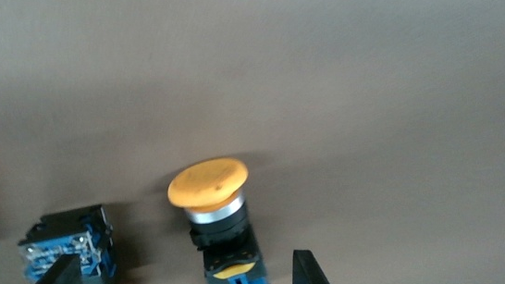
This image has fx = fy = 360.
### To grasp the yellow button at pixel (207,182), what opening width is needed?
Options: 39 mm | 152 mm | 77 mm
39 mm

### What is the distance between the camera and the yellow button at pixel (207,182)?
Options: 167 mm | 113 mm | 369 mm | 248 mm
167 mm

